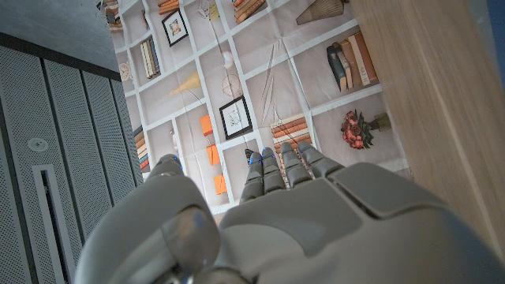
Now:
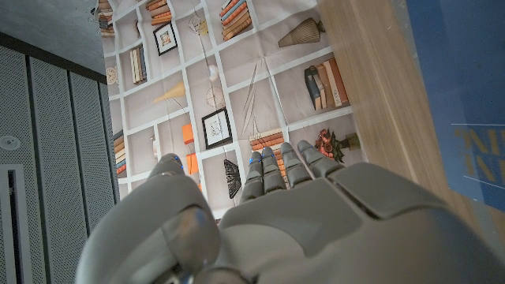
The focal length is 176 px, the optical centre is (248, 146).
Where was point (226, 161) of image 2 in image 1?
[247, 150]
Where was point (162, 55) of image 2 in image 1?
[173, 46]
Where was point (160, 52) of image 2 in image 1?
[171, 43]
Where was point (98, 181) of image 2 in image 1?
[121, 177]
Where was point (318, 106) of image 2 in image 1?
[343, 86]
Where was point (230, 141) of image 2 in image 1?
[250, 130]
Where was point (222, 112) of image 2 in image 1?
[240, 100]
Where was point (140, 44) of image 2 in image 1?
[150, 36]
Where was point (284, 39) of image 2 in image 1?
[303, 15]
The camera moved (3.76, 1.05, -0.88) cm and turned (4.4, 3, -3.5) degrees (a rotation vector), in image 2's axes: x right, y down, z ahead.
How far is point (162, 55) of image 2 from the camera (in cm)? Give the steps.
In image 1: (173, 46)
Lens distortion: small, but non-square pixels can throw off triangulation
Depth ≈ 69.7 cm
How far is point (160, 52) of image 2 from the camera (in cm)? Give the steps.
In image 1: (171, 43)
Lens distortion: small, but non-square pixels can throw off triangulation
Depth ≈ 70.2 cm
